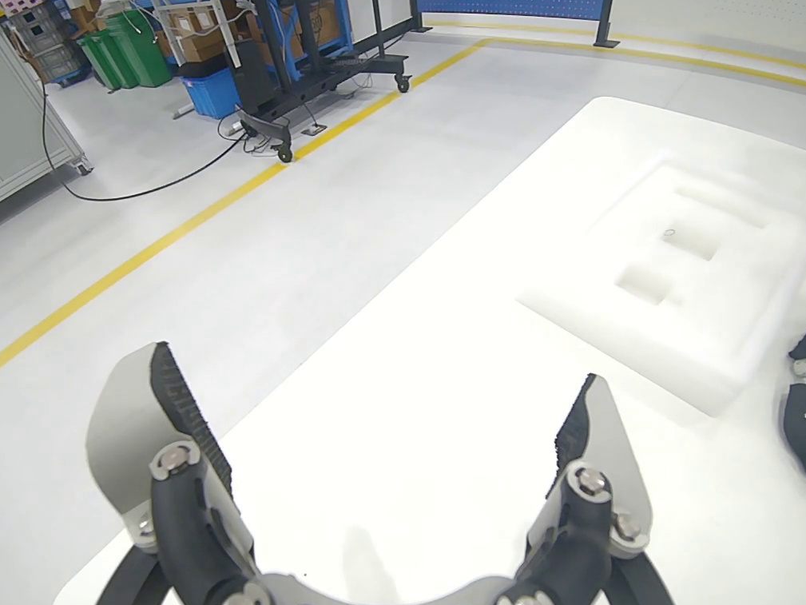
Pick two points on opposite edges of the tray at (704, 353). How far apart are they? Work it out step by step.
Physical size ≈ 19.1 cm
Edge pixels: (599, 213), (781, 322)
Size in the image = √((781 - 599)² + (322 - 213)²) = 212 px
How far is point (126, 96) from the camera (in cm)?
335.1
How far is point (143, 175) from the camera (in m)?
2.187
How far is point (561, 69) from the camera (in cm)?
232.8
